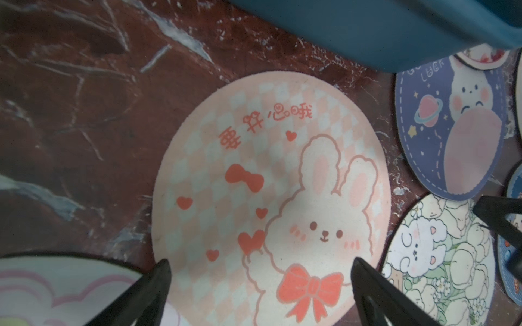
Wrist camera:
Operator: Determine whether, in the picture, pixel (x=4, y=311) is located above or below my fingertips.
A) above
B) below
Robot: B
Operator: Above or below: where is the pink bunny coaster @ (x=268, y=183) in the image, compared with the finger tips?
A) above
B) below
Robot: A
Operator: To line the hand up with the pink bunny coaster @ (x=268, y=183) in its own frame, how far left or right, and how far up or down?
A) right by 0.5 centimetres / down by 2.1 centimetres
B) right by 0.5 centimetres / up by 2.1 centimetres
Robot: B
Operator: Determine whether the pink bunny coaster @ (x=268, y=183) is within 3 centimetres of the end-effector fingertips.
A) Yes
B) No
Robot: B
